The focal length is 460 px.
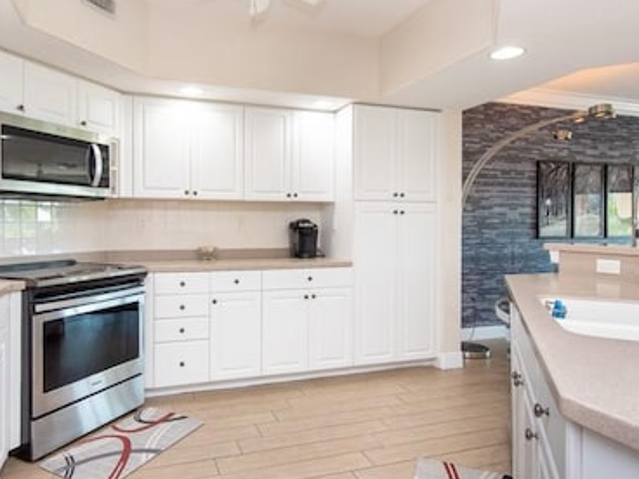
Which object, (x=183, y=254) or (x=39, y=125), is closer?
(x=39, y=125)

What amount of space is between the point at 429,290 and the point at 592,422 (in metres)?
3.10

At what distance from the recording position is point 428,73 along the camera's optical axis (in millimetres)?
3033

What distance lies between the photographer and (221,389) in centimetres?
334

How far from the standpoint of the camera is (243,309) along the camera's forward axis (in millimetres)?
3329

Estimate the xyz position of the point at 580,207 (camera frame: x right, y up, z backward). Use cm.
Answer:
(275, 35, -525)

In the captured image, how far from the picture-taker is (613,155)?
5499 mm

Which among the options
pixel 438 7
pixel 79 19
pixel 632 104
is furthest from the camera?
pixel 632 104

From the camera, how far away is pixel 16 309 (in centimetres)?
215

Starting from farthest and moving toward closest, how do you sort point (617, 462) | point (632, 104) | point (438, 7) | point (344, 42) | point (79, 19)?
point (632, 104), point (344, 42), point (438, 7), point (79, 19), point (617, 462)

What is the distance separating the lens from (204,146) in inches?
135

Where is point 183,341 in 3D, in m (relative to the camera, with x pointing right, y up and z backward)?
(-0.97, -0.71, -3.14)

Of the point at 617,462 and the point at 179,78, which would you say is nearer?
the point at 617,462

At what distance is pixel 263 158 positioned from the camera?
3.63 metres

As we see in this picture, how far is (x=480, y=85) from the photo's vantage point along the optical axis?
10.7 feet

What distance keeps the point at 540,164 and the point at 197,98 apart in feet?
11.9

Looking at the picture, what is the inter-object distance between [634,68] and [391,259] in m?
2.91

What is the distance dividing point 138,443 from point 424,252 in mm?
2565

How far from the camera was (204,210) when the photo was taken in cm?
371

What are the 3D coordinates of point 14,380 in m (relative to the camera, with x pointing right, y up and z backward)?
(-1.52, -0.70, -2.15)

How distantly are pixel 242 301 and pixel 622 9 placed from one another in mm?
2659

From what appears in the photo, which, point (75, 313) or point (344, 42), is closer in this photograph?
point (75, 313)

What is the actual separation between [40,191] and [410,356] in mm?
2995
